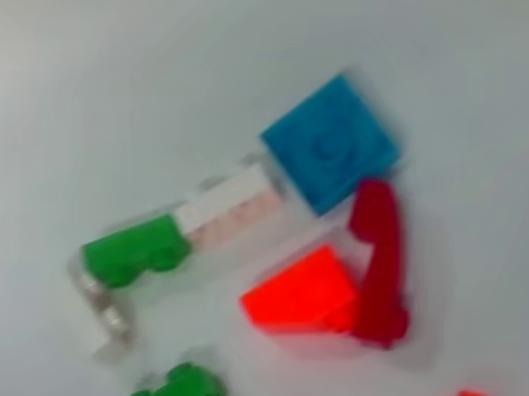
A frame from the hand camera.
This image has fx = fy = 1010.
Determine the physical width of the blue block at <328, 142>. 3.0 cm.
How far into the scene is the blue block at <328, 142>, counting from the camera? 31.3 cm.
